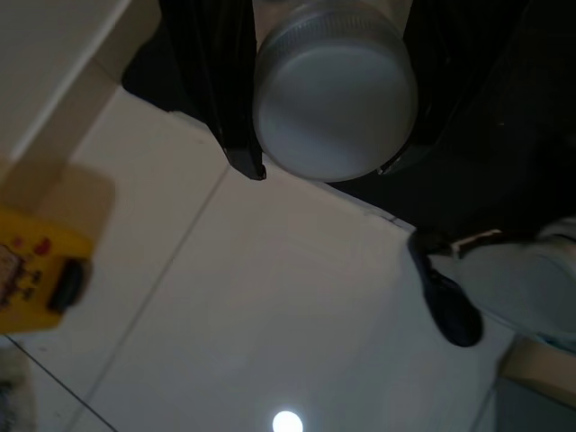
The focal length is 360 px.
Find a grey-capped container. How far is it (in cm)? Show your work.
Pixel: (337, 99)
Opposite edges: (255, 90), (416, 90)
Size in pixels = 416 - 255 = 161 px
True size: about 3.4 cm
Depth = focal length * true size / size in pixels = 360 * 3.4 / 161 = 7.6 cm
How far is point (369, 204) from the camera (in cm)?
61.1
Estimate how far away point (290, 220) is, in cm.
61.3
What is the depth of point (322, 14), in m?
0.071
